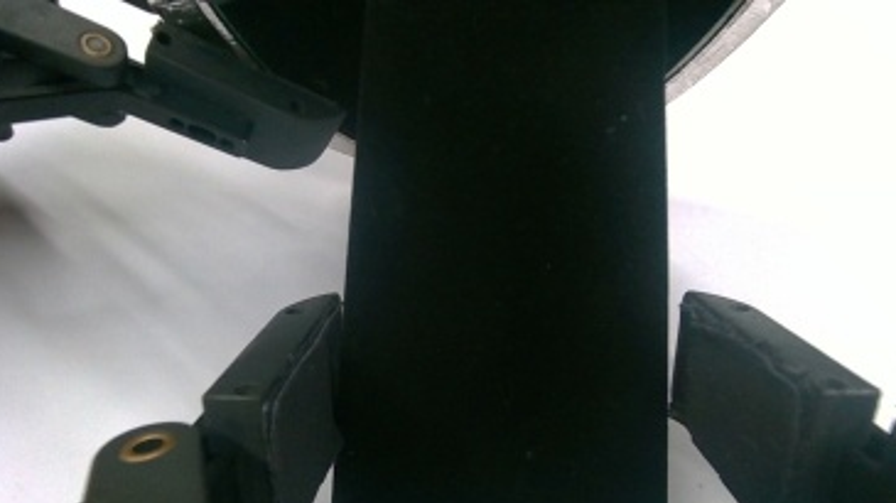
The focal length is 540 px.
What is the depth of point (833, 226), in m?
0.167
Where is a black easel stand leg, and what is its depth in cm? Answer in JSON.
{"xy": [499, 401], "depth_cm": 8.7}
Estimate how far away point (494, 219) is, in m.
0.090
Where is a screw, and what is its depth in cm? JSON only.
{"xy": [96, 42], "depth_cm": 10.4}
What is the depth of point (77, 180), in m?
0.183
